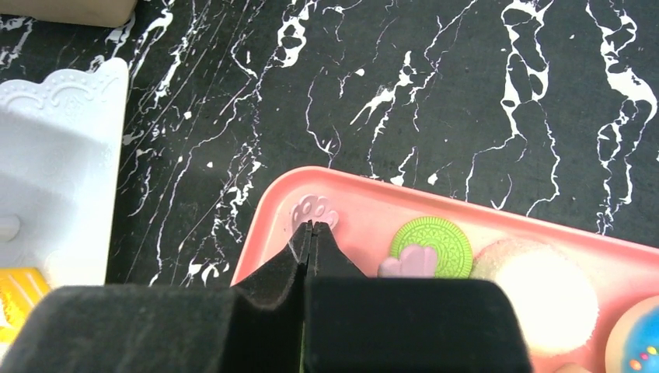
Give me the depth of the spot at pixel <421, 197>. Use inches. ~8 in
What's the depth of the spot at pixel <426, 249> in this frame, in inches? ~7 in
Tell me how far into the scene the spot at pixel <215, 19> sits, measured from the camera. Use inches. ~11 in
What's the depth to the spot at pixel <70, 22>, in inches? ~12 in
